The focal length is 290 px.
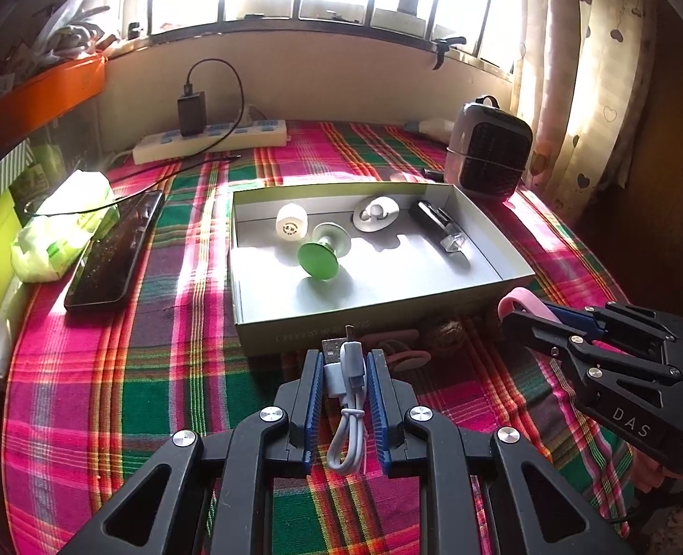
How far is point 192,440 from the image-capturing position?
6.3cm

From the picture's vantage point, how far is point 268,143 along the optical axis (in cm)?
39.7

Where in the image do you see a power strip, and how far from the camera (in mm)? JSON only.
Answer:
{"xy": [197, 143], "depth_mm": 365}

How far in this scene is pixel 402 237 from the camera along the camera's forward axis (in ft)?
0.91

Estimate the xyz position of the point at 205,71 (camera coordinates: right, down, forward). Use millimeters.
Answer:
(-249, -380, 382)

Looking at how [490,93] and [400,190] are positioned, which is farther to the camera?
[490,93]

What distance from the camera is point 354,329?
0.575 ft

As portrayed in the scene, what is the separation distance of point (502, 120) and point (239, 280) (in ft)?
1.16

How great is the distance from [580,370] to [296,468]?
12.0 centimetres

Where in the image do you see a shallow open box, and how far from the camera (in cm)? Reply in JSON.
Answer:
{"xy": [438, 314], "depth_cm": 18.9}

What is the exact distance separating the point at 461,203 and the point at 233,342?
270mm

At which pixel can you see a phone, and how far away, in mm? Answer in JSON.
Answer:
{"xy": [110, 257], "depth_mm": 199}

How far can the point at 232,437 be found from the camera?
0.07 metres

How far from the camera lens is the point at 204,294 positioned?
0.655 feet

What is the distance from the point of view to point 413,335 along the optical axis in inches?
7.18

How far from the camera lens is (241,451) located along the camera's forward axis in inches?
2.40

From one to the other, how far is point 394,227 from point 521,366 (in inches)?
7.03

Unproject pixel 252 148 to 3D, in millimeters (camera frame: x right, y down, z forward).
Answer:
(-136, -199, 394)

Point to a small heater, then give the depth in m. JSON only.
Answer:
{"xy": [488, 149], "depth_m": 0.308}

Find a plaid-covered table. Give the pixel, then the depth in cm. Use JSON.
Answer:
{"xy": [167, 388], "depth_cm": 14.8}

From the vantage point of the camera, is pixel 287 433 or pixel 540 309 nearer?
pixel 287 433

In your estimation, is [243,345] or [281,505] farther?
[243,345]
